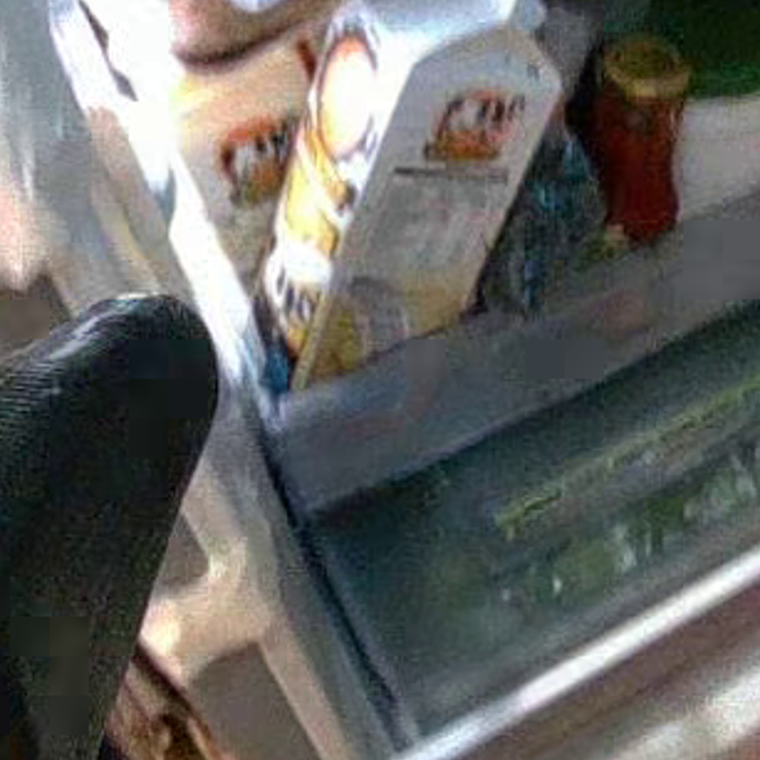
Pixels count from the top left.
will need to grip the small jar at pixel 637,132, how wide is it I'd put it at 40 millimetres.
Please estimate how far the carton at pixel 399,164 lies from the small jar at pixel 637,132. Around 123 millimetres, point to point.
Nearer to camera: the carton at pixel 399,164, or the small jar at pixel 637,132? Looks like the carton.
